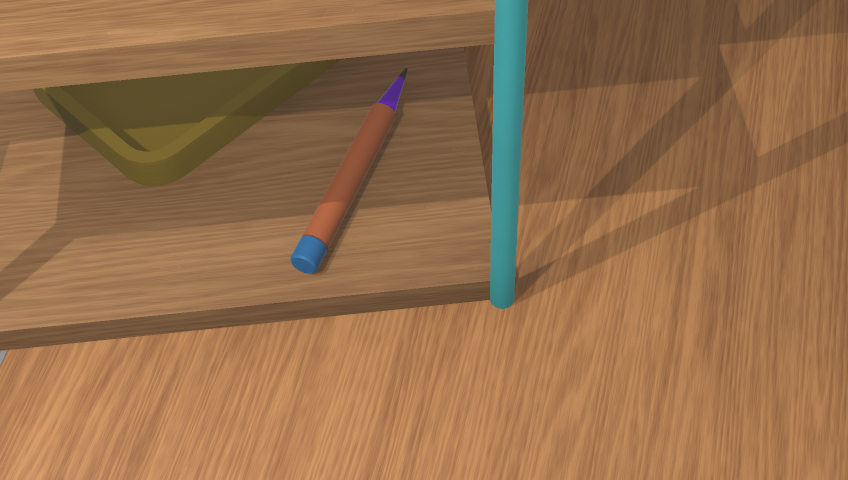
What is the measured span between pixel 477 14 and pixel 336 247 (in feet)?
0.606

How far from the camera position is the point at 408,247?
0.575 metres

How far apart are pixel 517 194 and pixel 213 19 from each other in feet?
0.496

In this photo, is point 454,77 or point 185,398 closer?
point 185,398

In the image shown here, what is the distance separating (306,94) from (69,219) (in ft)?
0.454

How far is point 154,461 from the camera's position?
0.532m

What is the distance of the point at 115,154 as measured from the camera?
0.596 metres

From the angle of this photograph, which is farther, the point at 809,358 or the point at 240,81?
the point at 240,81

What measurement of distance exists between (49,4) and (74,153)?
0.194m

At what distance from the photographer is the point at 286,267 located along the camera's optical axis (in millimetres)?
571

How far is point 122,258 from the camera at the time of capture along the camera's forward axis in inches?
22.72

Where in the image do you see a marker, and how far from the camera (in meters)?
(347, 181), 0.583 meters

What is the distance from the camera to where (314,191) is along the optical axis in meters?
0.597

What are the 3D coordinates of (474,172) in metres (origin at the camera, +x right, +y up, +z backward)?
(0.025, 0.034, -0.600)

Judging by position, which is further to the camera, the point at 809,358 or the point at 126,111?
the point at 126,111

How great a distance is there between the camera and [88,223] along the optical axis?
0.590 m

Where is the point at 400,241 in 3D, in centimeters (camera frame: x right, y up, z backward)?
(-1.1, -0.1, -57.7)

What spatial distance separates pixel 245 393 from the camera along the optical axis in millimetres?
551
